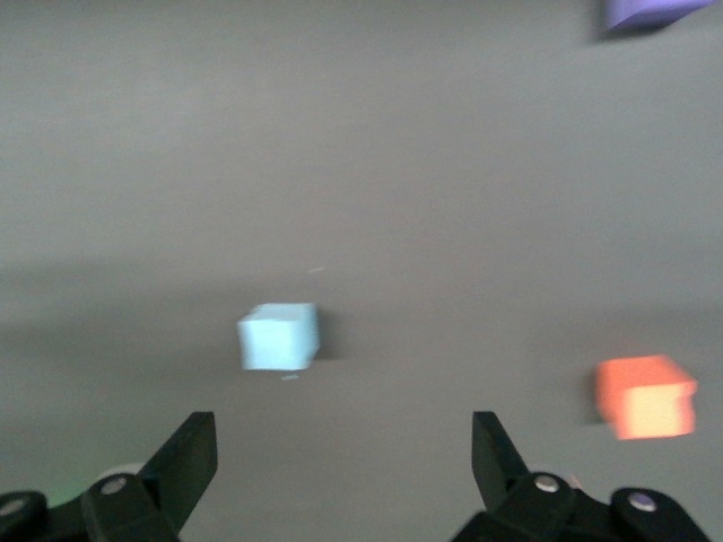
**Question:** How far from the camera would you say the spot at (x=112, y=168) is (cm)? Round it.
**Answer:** around 50 cm

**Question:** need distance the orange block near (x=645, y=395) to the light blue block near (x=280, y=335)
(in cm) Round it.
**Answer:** around 39 cm

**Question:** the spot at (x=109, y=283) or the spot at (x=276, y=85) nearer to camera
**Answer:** the spot at (x=276, y=85)

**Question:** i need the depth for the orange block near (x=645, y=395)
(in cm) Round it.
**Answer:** around 45 cm

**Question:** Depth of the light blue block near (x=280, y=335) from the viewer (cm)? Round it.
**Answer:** around 48 cm

